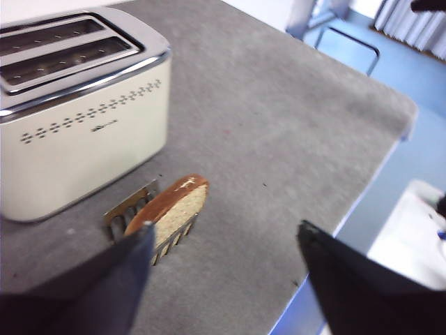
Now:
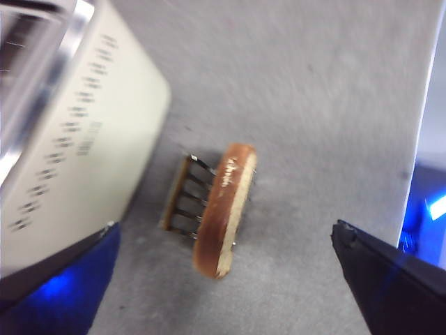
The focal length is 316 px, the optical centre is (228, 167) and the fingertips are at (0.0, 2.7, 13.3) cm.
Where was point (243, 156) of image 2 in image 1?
[201, 184]
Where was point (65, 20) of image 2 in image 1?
[139, 55]
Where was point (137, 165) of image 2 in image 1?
[109, 175]
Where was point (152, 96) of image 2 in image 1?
[153, 137]
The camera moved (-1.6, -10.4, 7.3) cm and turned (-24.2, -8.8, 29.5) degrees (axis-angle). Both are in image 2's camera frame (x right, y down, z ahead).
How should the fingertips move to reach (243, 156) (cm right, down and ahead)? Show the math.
In image 1: (201, 184)
Lens distortion: small
Without the rotation = (201, 184) rotated by (24.2, 8.8, -29.5) degrees = (225, 50)
Parallax in y = 50 - 156 = -106 px
Pixels from centre = 50 - 167 = -117 px
Depth = (focal length * move down - pixels from centre * move ahead) / parallax = (316 * (-10.4) - (-117) * 7.3) / (-106) = (-3286.4 - (-854.1)) / (-106) = -2432.3 / (-106) = 22.9 cm
Right of the camera = (x - centre x) * depth / focal length = (243 - 228) * 22.9 / 316 = 1.1 cm
Down from the camera = (y - centre y) * depth / focal length = (156 - 167) * 22.9 / 316 = -0.8 cm
Offset = (right, down, depth) - fingertips = (1.1, -0.8, 22.9) - (0.0, 2.7, 13.3) = (1.1, -3.5, 9.6) cm
Would closing now pinch that exact spot? no
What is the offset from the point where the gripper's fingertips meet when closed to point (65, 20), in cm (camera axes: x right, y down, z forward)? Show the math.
In image 1: (139, 55)
Lens distortion: small
Without the rotation = (139, 55) rotated by (24.2, 8.8, -29.5) degrees = (84, -50)
Parallax in y = -50 - 20 = -70 px
Pixels from centre = -50 - 167 = -217 px
Depth = (focal length * move down - pixels from centre * move ahead) / parallax = (316 * (-10.4) - (-217) * 7.3) / (-70) = (-3286.4 - (-1584.1)) / (-70) = -1702.3 / (-70) = 24.3 cm
Right of the camera = (x - centre x) * depth / focal length = (65 - 228) * 24.3 / 316 = -12.5 cm
Down from the camera = (y - centre y) * depth / focal length = (20 - 167) * 24.3 / 316 = -11.3 cm
Offset = (right, down, depth) - fingertips = (-12.5, -11.3, 24.3) - (0.0, 2.7, 13.3) = (-12.5, -14.0, 11.0) cm
Would closing now pinch that exact spot? no
